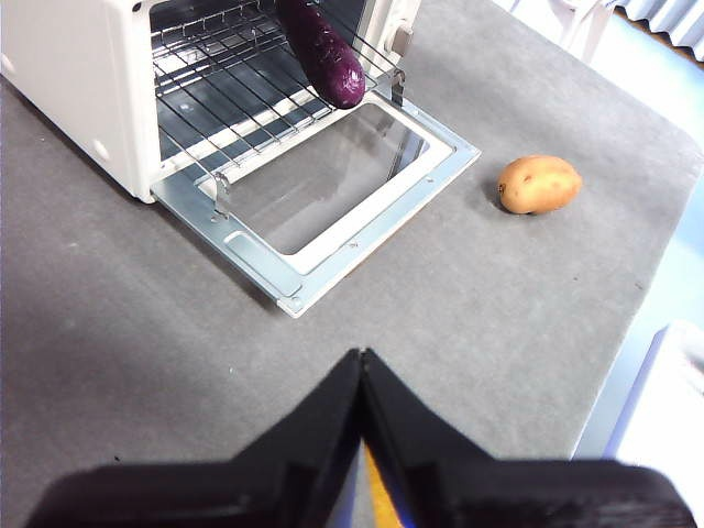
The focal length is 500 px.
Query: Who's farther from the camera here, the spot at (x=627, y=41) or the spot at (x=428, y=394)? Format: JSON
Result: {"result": "spot at (x=627, y=41)"}
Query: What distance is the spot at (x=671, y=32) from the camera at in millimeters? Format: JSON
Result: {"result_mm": 2798}
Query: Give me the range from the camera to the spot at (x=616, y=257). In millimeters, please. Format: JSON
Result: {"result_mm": 565}
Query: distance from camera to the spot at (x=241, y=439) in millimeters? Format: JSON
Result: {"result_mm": 355}
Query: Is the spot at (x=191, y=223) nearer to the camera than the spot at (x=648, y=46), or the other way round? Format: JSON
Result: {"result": "spot at (x=191, y=223)"}
